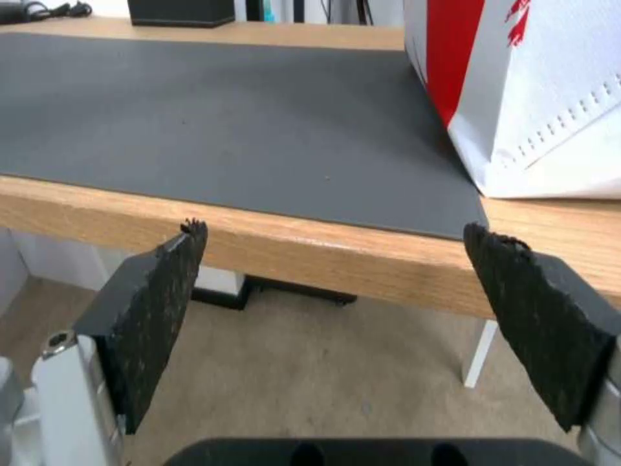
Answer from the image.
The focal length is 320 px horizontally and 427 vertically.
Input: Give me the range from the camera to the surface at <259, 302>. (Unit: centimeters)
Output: 122.9 cm.
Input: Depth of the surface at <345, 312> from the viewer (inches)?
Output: 47.3 in.
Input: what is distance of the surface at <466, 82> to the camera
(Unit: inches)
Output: 7.8 in.
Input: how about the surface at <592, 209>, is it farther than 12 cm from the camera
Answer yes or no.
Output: Yes.
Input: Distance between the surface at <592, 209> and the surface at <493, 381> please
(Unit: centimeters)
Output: 102.5 cm.
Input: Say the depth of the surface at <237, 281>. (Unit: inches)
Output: 48.2 in.
